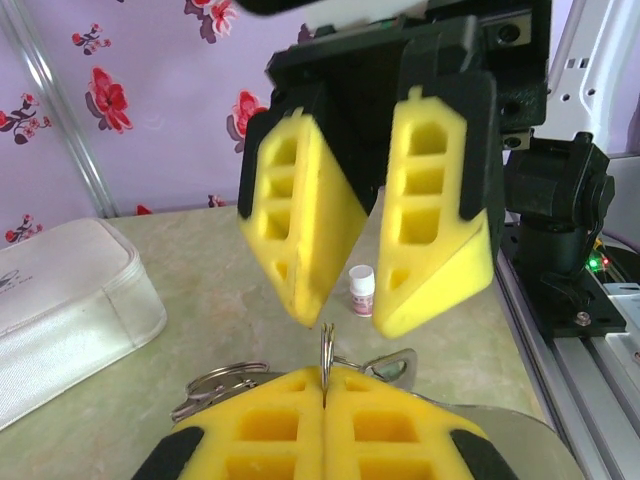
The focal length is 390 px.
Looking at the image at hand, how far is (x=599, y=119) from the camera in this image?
1.073 ft

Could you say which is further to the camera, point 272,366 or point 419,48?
point 272,366

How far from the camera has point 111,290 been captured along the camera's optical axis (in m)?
0.40

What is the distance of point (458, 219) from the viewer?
0.308 feet

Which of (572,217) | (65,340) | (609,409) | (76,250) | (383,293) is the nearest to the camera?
(383,293)

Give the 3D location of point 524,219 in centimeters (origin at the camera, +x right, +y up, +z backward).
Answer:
(20.6, 2.0, -39.5)

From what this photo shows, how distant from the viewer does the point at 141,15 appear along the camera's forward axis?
65.6 cm

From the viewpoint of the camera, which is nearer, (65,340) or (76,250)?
(65,340)

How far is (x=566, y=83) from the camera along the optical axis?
33.2 centimetres

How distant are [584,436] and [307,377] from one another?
0.29 m

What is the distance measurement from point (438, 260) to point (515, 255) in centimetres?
39.0

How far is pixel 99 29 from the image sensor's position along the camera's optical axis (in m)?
0.68

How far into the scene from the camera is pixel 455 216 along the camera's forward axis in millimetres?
94

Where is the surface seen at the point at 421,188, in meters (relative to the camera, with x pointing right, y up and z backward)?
(0.027, 0.014, -0.106)

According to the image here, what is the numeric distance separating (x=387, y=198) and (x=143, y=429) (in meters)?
0.35

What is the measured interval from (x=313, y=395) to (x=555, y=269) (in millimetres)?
396

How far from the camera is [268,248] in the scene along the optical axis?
12.0 centimetres
